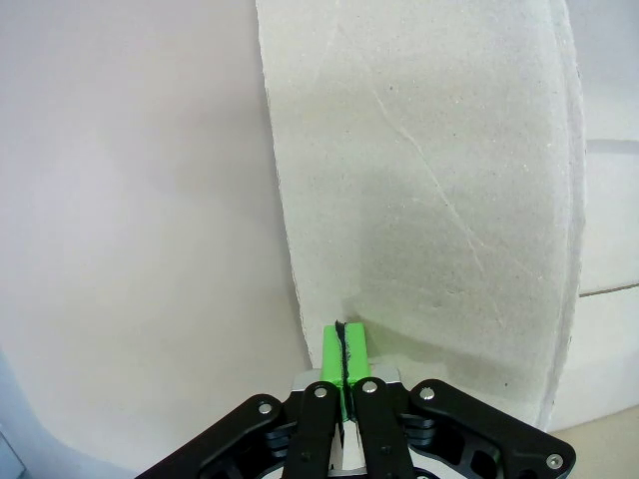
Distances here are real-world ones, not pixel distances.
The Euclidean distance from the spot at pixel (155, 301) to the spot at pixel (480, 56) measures 0.232 m.
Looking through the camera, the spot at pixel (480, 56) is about 0.115 m away.
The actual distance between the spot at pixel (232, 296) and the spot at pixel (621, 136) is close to 0.257 m.
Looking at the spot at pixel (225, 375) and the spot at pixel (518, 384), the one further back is the spot at pixel (225, 375).
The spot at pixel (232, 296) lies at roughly 0.215 m from the camera.
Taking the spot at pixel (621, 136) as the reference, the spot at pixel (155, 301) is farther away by 0.076 m.
